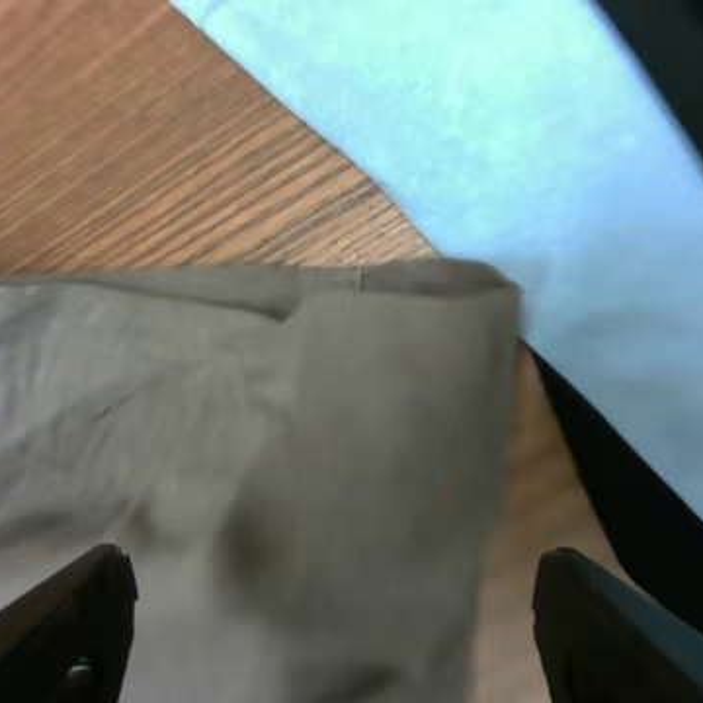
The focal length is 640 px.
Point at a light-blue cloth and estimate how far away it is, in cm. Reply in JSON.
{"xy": [483, 98], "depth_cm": 16.2}
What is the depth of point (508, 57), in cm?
16.0
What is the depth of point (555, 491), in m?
0.164
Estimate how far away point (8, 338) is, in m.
0.212
